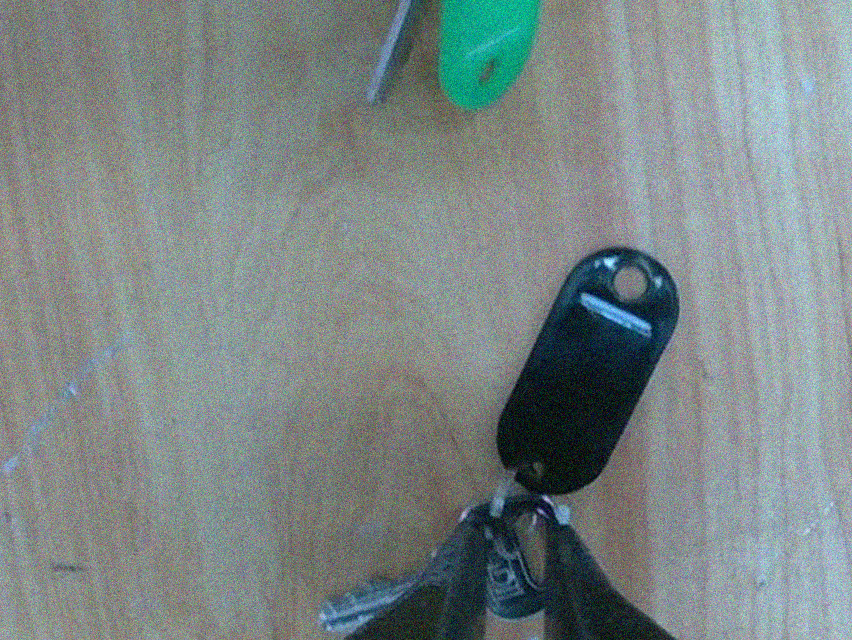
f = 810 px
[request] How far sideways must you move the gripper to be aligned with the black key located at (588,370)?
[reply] 13 millimetres to the right
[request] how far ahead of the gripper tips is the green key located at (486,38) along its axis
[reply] 53 millimetres
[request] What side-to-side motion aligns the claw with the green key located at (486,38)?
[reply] 5 millimetres to the left
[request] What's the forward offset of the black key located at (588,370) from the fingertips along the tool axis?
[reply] 26 millimetres
